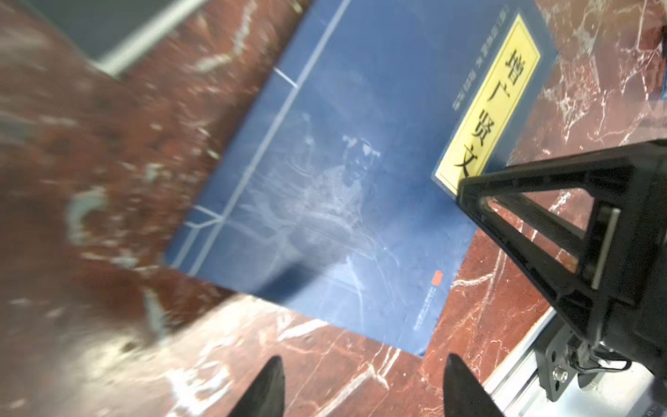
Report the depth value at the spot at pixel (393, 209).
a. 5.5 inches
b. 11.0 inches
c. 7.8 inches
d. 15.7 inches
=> a. 5.5 inches
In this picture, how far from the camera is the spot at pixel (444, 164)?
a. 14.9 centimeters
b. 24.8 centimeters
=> a. 14.9 centimeters
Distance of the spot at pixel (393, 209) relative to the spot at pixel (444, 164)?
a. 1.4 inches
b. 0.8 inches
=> a. 1.4 inches
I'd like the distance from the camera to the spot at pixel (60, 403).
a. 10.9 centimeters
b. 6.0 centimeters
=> a. 10.9 centimeters
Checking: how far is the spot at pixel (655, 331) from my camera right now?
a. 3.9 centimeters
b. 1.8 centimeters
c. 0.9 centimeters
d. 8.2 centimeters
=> d. 8.2 centimeters
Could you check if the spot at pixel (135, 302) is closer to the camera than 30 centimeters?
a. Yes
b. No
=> a. Yes
